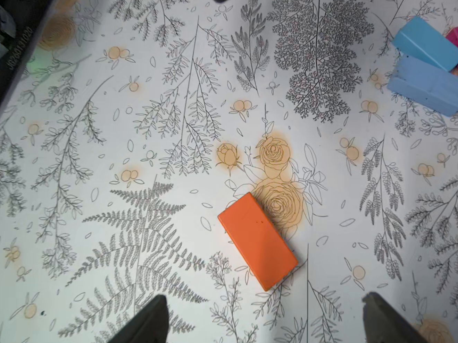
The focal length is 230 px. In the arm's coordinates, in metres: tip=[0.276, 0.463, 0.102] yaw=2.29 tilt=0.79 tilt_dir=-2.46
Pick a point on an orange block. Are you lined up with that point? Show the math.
Orange block: pixel (271, 260)
Going straight down, the gripper lands at: (261, 288)
Gap right in the image: about 0.007 m
Gap up in the image: about 0.017 m
Image right, in the arm's axes = (cos(yaw), sin(yaw)) = (cos(2.29), sin(2.29)) = (-0.659, 0.752)
Image up, in the arm's axes = (-sin(yaw), cos(yaw)) = (-0.752, -0.659)
Move = gap right * image right + gap up * image up = 0.007 * (-0.659, 0.752) + 0.017 * (-0.752, -0.659) = (-0.017, -0.006) m
Goal = tip + move = (0.276, 0.463) + (-0.017, -0.006) = (0.259, 0.457) m
Length of the move = sqrt((-0.017)^2 + (-0.006)^2) = 0.018 m
Lined up (within 0.02 m)? 0.018 < 0.02, so yes
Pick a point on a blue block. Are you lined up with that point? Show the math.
Blue block: pixel (418, 40)
Going straight down, the gripper lands at: (261, 288)
Gap right in the image: about 0.147 m
Gap up in the image: about 0.201 m
Image right, in the arm's axes = (cos(yaw), sin(yaw)) = (cos(2.29), sin(2.29)) = (-0.659, 0.752)
Image up, in the arm's axes = (-sin(yaw), cos(yaw)) = (-0.752, -0.659)
Move = gap right * image right + gap up * image up = 0.147 * (-0.659, 0.752) + 0.201 * (-0.752, -0.659) = (-0.248, -0.022) m
Goal = tip + move = (0.276, 0.463) + (-0.248, -0.022) = (0.028, 0.441) m
Length of the move = sqrt((-0.248)^2 + (-0.022)^2) = 0.249 m
Lined up (within 0.02 m)? 0.249 >= 0.02, so no
